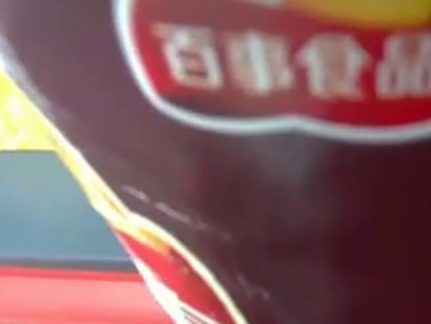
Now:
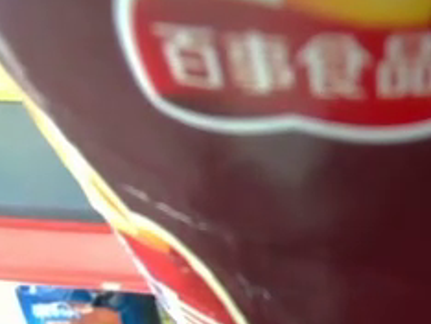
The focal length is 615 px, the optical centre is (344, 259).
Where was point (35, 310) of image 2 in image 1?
out of view
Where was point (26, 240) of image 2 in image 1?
[54, 288]
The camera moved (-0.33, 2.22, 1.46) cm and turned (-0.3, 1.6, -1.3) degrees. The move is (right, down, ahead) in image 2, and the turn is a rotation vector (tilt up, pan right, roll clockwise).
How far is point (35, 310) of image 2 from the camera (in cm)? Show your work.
Match in image 1: out of view, so can't triangulate
Depth by eye ≈ 67.5 cm
